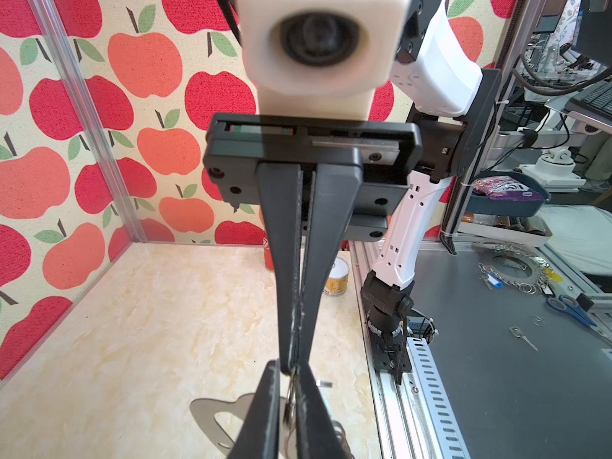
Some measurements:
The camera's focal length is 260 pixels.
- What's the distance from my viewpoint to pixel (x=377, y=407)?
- Approx. 0.467 m
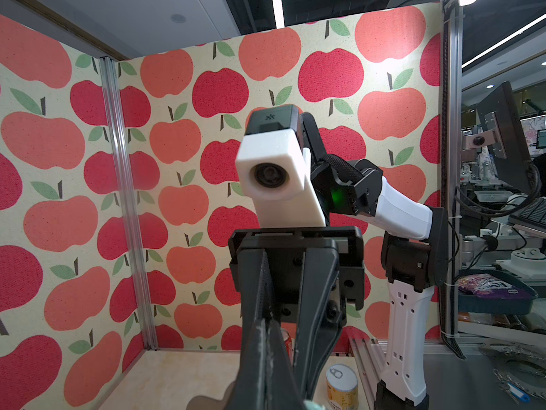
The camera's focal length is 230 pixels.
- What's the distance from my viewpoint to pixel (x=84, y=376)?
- Approx. 0.627 m
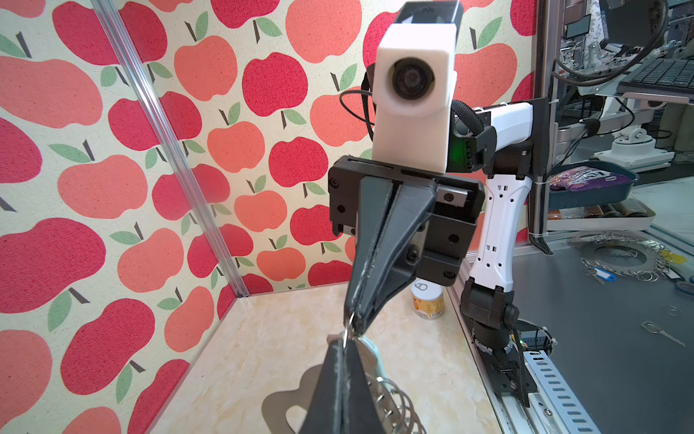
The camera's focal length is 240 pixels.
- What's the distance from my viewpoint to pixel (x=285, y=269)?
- Approx. 0.902 m
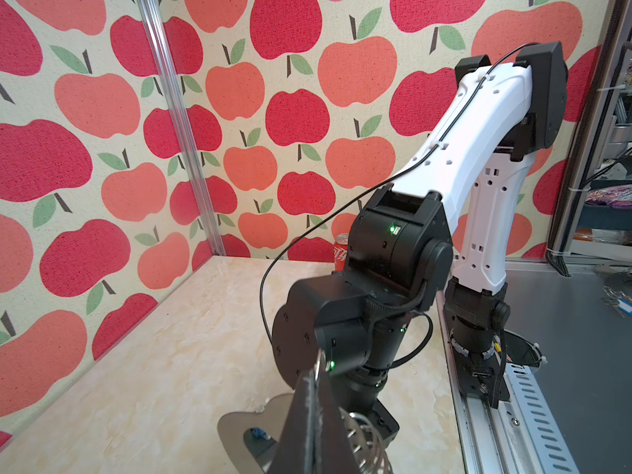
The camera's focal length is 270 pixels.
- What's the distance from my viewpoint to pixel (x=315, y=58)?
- Approx. 0.649 m
